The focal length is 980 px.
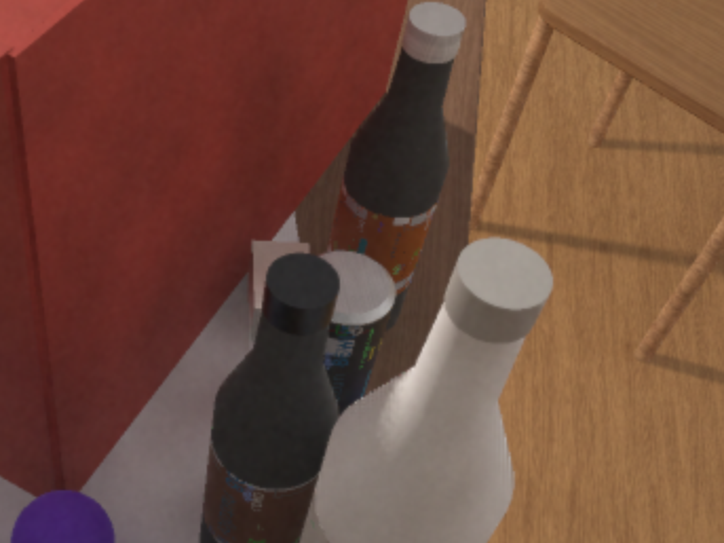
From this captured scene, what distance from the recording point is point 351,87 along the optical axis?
2.495 feet

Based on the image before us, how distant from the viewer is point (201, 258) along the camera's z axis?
23.55 inches

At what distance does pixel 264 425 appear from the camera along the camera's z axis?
1.427ft

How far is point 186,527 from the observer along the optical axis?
1.845 ft

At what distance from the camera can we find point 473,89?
0.90 m

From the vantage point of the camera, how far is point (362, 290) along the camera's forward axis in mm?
531

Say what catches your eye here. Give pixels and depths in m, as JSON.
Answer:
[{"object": "bottle", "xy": [410, 487], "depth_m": 0.367}]
